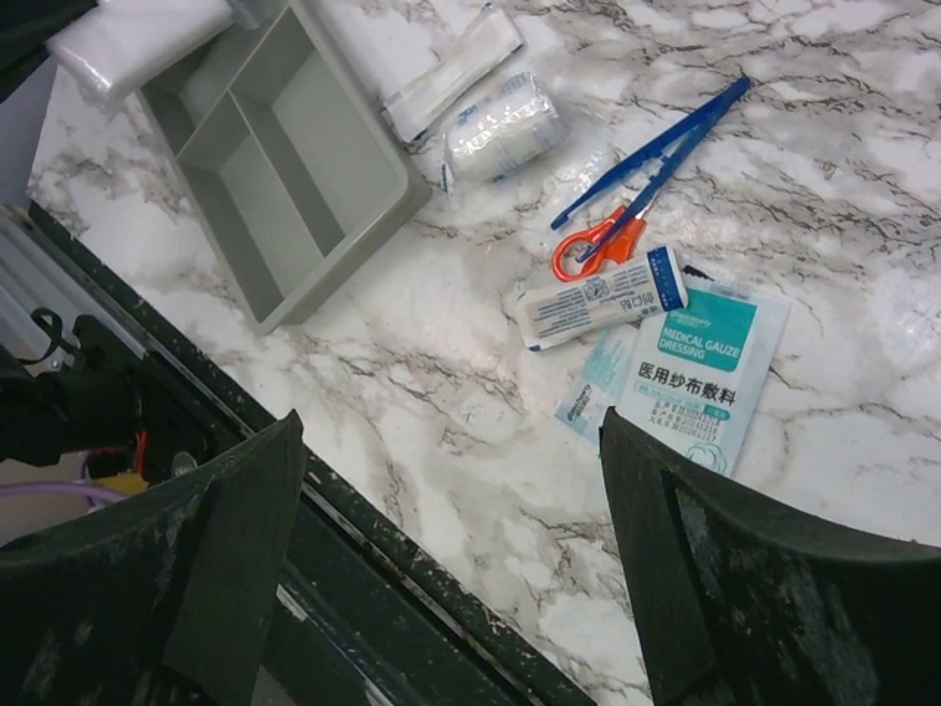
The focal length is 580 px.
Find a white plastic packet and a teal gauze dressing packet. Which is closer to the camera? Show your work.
White plastic packet: at (491, 37), depth: about 30.5 cm
Teal gauze dressing packet: at (700, 361), depth: about 26.2 cm
Compare the depths: 26.2 < 30.5
Closer: teal gauze dressing packet
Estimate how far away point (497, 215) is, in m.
0.32
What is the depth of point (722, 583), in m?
0.08
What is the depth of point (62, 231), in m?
0.53
